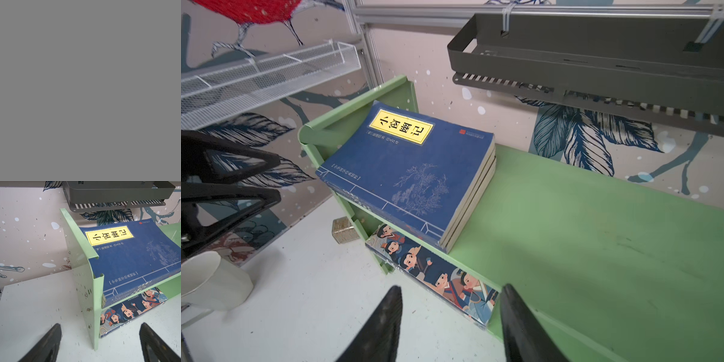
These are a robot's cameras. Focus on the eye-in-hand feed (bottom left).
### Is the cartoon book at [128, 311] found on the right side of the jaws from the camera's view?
Yes

